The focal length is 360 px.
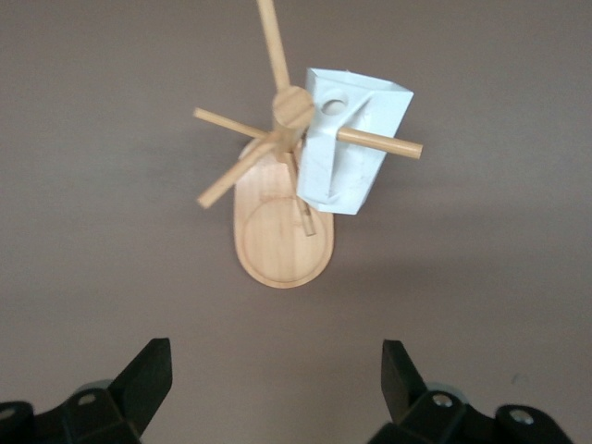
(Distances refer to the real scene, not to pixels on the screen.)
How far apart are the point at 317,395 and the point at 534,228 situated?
1.356 ft

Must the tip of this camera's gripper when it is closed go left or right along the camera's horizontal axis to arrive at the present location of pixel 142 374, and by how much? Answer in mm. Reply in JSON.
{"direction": "left", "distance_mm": 44}

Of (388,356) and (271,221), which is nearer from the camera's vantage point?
(388,356)

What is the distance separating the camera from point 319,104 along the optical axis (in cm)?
24.4

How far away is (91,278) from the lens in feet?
1.652

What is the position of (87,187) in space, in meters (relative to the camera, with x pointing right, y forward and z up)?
(-0.291, 0.490, 0.053)

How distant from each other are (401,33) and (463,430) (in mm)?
521

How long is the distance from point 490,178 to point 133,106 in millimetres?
515

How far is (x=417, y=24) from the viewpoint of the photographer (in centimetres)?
49.5

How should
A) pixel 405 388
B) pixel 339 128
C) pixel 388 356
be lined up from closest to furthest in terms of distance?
pixel 405 388, pixel 388 356, pixel 339 128

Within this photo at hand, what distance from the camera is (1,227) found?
1.601 feet

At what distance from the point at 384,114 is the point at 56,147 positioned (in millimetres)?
452

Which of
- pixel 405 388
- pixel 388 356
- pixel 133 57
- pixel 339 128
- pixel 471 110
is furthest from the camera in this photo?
pixel 471 110

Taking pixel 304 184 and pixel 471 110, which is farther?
pixel 471 110

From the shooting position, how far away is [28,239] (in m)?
0.492

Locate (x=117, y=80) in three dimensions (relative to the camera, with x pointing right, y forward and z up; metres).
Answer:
(-0.244, 0.478, 0.195)

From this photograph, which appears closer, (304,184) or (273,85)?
(304,184)

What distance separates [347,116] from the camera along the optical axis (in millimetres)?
238

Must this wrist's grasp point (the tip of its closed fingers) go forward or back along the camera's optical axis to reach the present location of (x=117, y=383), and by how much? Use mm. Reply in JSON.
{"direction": "back", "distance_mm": 48}

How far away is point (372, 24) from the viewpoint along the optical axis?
491 mm

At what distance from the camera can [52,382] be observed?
1.692ft

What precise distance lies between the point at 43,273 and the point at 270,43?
470 millimetres

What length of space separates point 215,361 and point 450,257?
14.99 inches

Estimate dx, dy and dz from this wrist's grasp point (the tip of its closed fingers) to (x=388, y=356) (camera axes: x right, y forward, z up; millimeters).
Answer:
(45, -26, 12)

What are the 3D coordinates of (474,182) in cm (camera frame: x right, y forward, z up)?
(25.8, 52.3, 6.3)

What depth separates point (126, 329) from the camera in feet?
1.689

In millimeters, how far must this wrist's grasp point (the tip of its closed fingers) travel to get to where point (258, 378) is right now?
410
